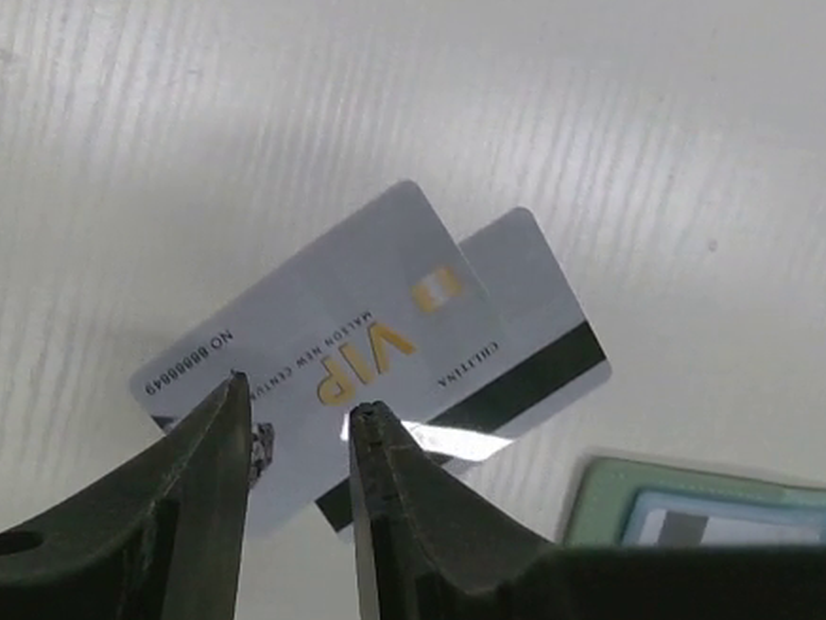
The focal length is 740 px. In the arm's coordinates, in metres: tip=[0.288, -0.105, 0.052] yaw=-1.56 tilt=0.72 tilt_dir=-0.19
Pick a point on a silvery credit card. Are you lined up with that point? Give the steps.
Silvery credit card: pixel (377, 314)
Going straight down, the gripper lands at: (280, 377)
Error right in the picture ≈ 0.023 m
Error up in the picture ≈ 0.015 m
Picture right, in the arm's axes = (cos(yaw), sin(yaw)) = (cos(-1.56), sin(-1.56)) = (0.011, -1.000)
Picture up, in the arm's axes = (-sin(yaw), cos(yaw)) = (1.000, 0.011)
Move = error right × picture right + error up × picture up = 0.023 × (0.011, -1.000) + 0.015 × (1.000, 0.011) = (0.015, -0.023) m
New position = tip + move = (0.288, -0.105) + (0.015, -0.023) = (0.303, -0.128) m
Distance to move = √(0.015² + (-0.023)²) = 0.027 m
Lined up (within 0.02 m)? 0.027 ≥ 0.02, so no
